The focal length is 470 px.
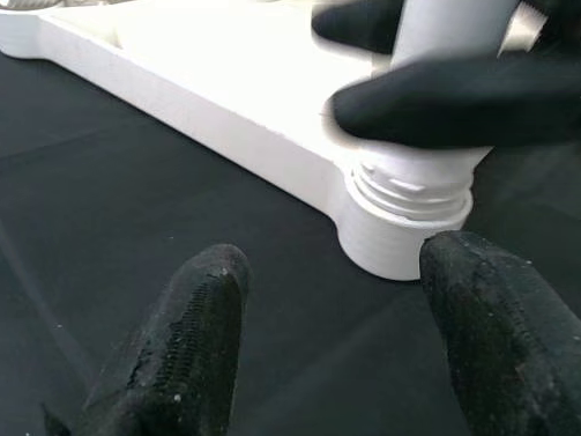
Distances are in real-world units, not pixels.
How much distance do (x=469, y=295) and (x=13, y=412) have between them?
0.150 metres

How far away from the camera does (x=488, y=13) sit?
0.437 ft

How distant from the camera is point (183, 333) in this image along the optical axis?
0.069 metres

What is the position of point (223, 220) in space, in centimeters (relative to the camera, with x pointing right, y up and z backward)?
(-3.3, -0.1, -23.3)

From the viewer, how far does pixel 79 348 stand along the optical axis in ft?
0.573

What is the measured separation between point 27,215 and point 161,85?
11.1cm

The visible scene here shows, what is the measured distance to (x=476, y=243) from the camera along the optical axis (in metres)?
0.086

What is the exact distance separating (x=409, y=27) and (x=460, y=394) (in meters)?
0.116

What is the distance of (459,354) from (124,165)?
9.00 inches

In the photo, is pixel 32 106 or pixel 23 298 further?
pixel 32 106

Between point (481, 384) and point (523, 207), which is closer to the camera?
point (481, 384)

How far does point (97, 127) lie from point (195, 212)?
107mm

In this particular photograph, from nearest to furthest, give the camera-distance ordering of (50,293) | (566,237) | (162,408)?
(162,408) < (50,293) < (566,237)

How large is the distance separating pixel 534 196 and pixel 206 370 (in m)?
0.260

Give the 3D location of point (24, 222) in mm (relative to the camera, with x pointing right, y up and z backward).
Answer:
(-126, -2, -226)

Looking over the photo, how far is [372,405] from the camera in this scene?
0.163 metres

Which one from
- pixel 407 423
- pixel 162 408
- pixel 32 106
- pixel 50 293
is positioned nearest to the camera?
pixel 162 408

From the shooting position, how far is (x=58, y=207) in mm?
235

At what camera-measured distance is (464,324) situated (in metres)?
0.077

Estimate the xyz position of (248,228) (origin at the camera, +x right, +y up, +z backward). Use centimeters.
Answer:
(-2.0, -0.5, -23.0)

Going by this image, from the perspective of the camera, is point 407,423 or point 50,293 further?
point 50,293

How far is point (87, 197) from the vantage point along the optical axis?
0.243 meters

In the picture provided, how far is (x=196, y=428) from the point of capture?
0.208 feet
